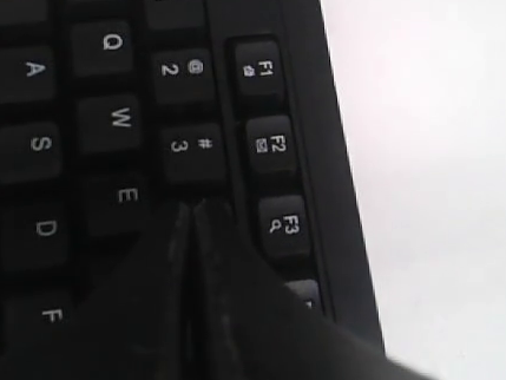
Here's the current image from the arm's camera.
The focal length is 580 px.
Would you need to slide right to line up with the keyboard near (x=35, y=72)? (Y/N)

N.

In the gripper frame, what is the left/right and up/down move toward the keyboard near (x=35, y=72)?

Left by 3.6 cm / up by 3.4 cm.

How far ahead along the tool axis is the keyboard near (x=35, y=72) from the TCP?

3.2 cm.

